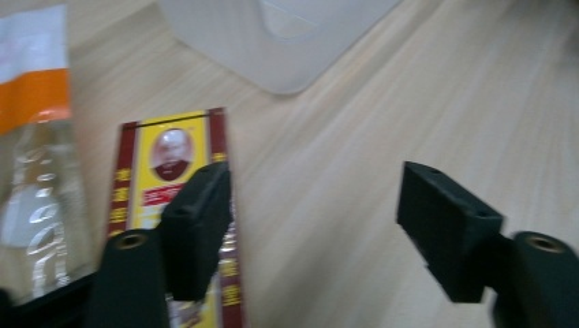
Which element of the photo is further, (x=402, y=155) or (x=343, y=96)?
(x=343, y=96)

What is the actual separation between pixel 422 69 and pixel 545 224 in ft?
0.409

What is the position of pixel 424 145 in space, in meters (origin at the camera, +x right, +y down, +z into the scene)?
(0.083, -0.011, 0.181)

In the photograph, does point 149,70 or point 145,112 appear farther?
point 149,70

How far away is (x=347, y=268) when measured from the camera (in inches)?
5.66

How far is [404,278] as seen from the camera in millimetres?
141

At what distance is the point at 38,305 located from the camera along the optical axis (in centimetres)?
11.6

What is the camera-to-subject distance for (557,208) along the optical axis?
0.517 ft

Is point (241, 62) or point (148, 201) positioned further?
point (241, 62)

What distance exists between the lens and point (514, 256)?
63mm

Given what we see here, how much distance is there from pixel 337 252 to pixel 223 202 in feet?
0.268

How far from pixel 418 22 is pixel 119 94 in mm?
242

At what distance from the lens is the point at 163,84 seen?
0.700ft

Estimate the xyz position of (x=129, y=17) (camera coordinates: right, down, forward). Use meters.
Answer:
(-0.140, -0.129, 0.259)

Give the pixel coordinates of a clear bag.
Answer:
(34,137)

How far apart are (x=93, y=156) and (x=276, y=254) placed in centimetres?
12.9

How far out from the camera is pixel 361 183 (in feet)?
0.551

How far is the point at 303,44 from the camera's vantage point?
0.160 meters
